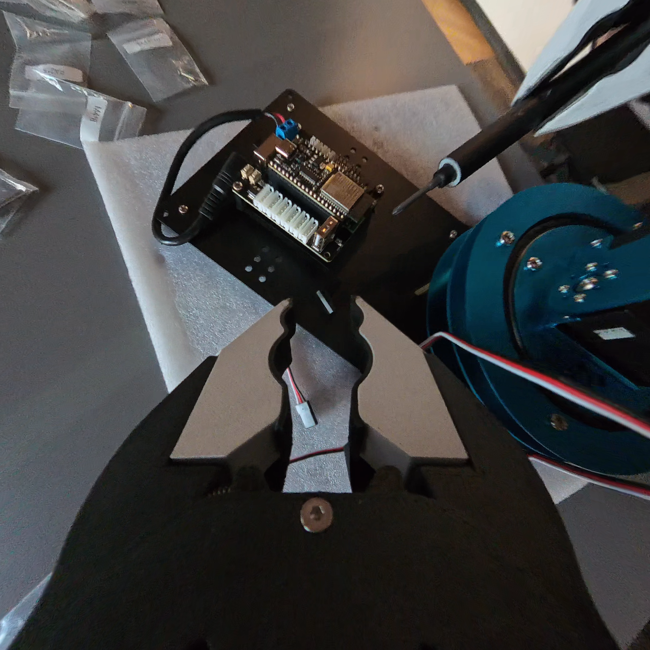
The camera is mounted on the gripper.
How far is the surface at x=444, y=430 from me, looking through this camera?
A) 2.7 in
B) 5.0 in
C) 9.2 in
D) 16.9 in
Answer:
A)
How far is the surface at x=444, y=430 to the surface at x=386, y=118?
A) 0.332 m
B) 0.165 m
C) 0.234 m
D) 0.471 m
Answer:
C)
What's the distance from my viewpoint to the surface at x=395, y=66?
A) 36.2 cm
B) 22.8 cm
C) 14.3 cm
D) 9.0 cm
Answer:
B)
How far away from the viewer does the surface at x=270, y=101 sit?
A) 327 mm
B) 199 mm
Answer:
B)
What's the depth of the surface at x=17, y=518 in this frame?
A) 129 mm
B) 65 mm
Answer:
A)
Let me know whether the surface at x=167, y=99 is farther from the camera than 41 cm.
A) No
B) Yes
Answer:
A)
